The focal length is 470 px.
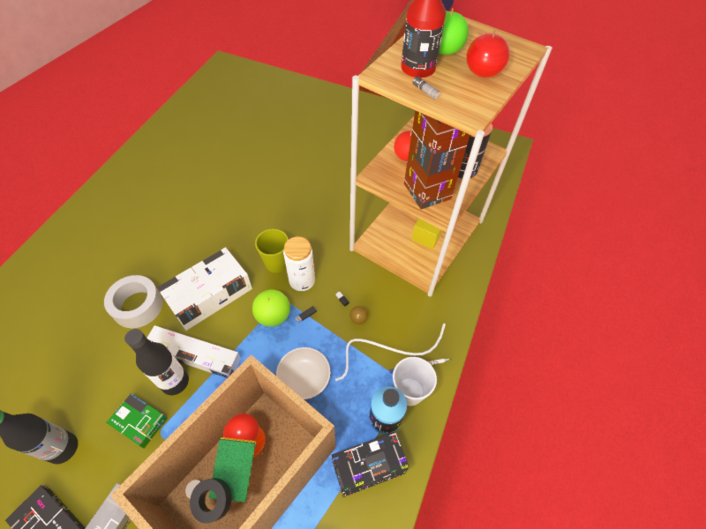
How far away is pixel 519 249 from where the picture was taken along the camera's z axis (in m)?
2.26

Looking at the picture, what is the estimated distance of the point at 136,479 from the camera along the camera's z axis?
736mm

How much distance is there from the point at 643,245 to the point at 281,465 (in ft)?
7.03

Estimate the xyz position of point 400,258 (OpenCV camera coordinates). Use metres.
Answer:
(0.118, -0.014, 1.166)

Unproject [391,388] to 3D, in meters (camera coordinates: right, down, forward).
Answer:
(0.073, 0.235, 0.885)

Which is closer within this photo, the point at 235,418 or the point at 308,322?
the point at 235,418

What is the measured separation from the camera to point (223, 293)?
105.8 centimetres

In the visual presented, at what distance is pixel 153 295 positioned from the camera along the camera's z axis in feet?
3.47

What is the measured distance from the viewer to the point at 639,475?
5.628ft

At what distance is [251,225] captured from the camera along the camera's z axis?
4.037ft

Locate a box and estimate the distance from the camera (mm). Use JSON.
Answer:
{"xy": [433, 160], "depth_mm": 828}

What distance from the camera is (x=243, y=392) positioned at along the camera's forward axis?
888 millimetres

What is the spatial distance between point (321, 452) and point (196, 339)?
37.9 cm

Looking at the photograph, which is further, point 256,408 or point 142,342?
point 256,408

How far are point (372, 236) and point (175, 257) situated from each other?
1.646ft

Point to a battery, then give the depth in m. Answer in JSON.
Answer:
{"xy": [426, 87], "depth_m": 0.744}

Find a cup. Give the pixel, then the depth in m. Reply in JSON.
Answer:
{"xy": [414, 379], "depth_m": 1.001}

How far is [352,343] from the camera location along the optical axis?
41.43 inches

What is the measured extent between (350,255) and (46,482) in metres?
0.78

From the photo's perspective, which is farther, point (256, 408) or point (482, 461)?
point (482, 461)
